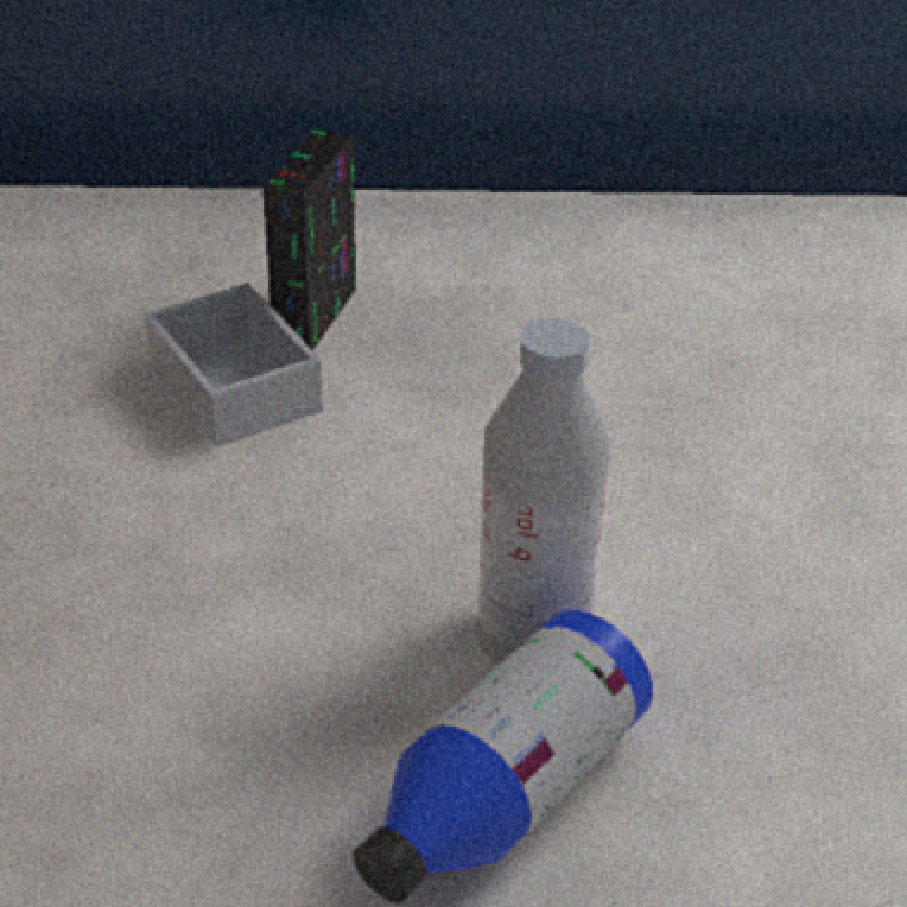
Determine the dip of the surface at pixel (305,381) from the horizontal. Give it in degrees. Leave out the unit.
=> 90
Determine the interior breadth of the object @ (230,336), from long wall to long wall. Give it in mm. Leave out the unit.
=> 60
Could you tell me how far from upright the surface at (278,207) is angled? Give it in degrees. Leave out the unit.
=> 0
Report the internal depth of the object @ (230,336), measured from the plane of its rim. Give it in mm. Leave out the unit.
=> 33
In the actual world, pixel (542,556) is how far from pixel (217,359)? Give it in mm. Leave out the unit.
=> 324
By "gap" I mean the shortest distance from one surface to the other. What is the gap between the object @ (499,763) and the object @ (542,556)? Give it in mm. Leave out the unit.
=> 5
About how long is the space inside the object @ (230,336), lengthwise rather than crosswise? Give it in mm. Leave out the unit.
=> 85
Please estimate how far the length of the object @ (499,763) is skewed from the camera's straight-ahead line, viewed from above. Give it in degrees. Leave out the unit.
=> 38
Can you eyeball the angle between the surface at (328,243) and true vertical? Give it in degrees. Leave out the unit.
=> 0
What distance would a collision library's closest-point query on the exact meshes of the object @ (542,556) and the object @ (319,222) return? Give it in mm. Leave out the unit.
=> 243
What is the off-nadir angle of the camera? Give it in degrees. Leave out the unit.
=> 52
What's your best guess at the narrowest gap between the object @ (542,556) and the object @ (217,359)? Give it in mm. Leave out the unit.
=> 188
